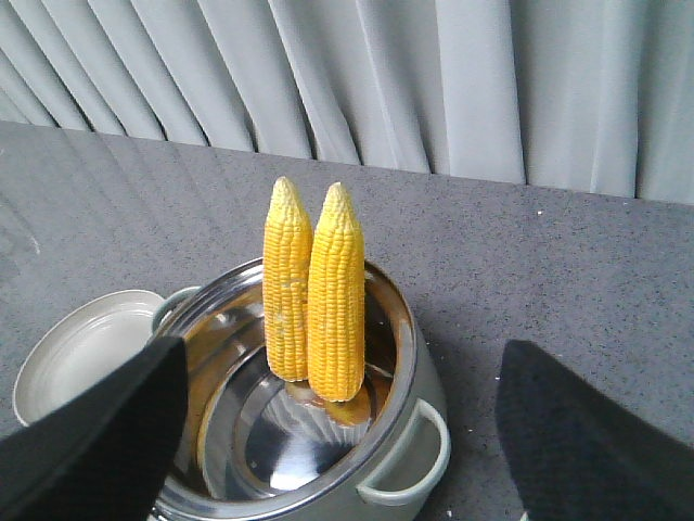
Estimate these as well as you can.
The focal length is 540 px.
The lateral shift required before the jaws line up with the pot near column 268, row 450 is 7 cm to the left.
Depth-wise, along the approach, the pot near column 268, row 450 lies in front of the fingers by 27 cm.
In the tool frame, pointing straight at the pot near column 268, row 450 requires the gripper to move down.
